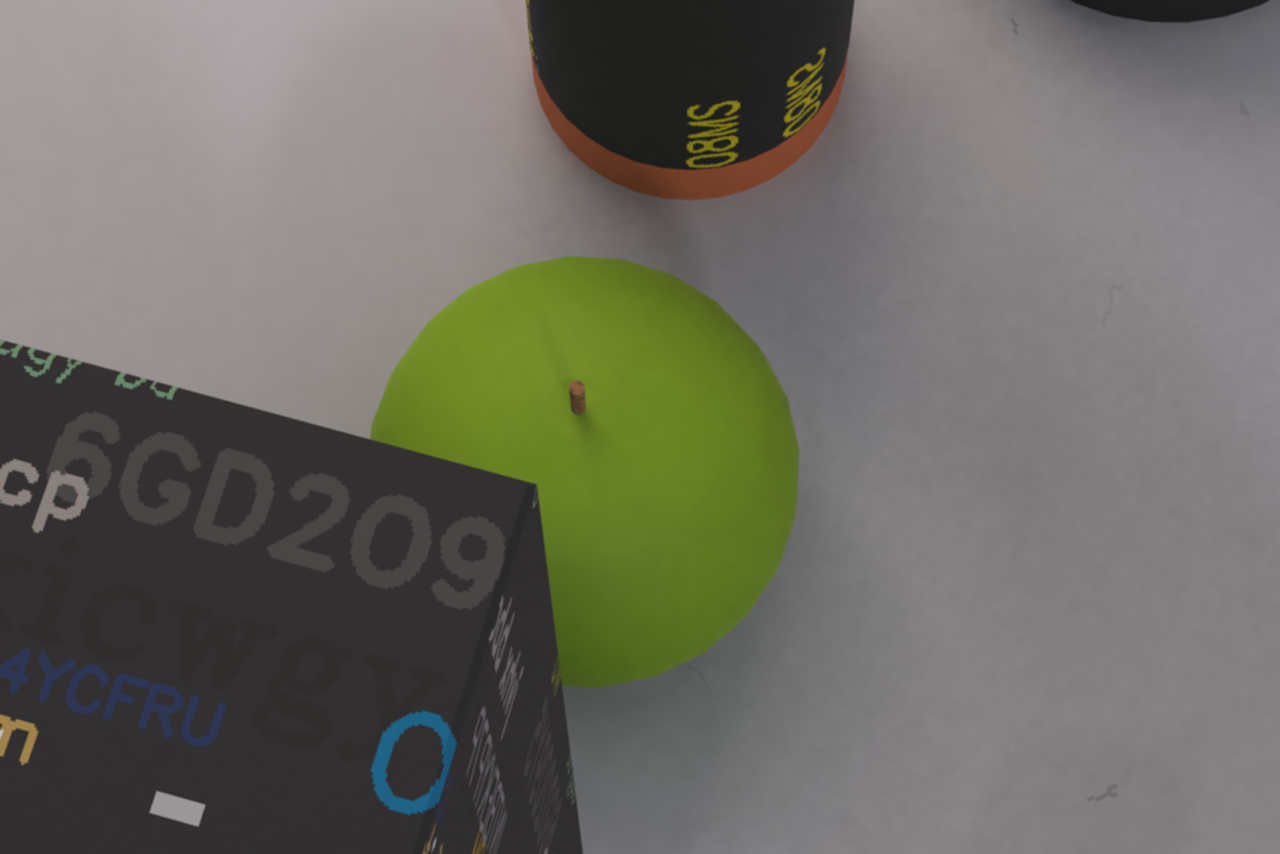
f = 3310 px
The 3D distance between point column 757, row 593 and point column 571, row 691 comes to 5.0 cm.
The 3D distance between point column 512, row 195 and point column 1035, row 53 comes to 10.6 cm.
The 3D distance between point column 485, row 332 and point column 706, row 371 comes to 3.8 cm.
Point column 757, row 593 is at a depth of 57.5 cm.
Depth-wise, of point column 1035, row 53 and point column 485, row 332, the nearer is point column 485, row 332.
From the lens, point column 706, row 371 is about 55.8 cm away.
